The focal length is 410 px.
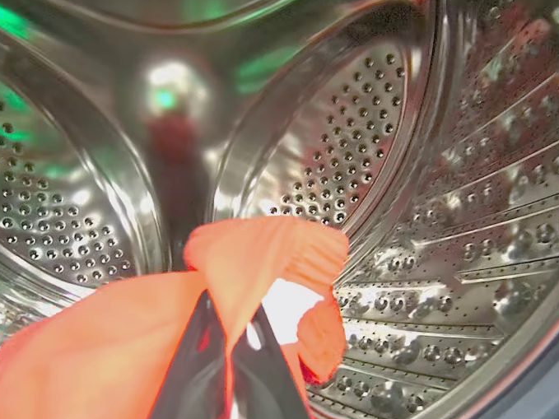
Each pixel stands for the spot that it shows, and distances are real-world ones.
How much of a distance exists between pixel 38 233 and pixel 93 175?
8.8 centimetres

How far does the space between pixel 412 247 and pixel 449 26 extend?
7.98 inches

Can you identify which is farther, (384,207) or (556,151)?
(384,207)

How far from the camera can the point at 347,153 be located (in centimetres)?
43.0

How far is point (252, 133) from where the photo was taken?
1.219 ft

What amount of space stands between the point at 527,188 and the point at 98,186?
0.365m

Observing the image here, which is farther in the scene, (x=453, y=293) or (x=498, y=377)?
(x=453, y=293)

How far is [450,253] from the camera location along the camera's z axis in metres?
0.366

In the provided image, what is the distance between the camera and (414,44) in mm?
392

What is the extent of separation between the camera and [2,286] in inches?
14.62

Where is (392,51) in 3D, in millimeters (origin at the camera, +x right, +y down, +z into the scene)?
(102, -146, 390)

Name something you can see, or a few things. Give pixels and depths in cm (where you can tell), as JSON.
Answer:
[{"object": "red garment", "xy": [101, 376]}, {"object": "steel drum", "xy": [43, 186], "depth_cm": 37.0}]

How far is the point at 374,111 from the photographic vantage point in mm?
414

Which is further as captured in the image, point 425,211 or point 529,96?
point 425,211

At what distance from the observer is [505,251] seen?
12.68 inches

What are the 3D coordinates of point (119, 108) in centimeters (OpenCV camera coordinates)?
(-13.6, -8.6, 33.3)

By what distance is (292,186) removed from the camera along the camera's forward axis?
42.7 cm

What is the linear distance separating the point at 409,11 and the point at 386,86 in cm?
6.7
